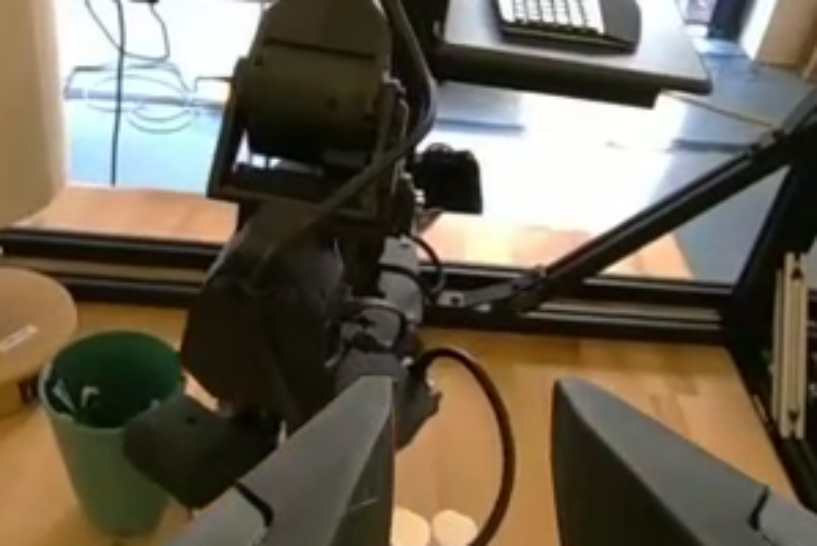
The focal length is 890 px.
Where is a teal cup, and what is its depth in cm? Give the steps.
Pixel: (113, 374)
Opposite edges: (112, 333), (112, 536)
Span in pixels = 536 − 333 = 203 px
Actual span ≈ 13.3 cm
Depth = focal length × actual span ÷ span in pixels = 890 × 13.3 ÷ 203 = 58.3 cm
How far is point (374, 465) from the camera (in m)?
0.08
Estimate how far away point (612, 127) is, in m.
3.00
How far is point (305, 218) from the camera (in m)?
0.39
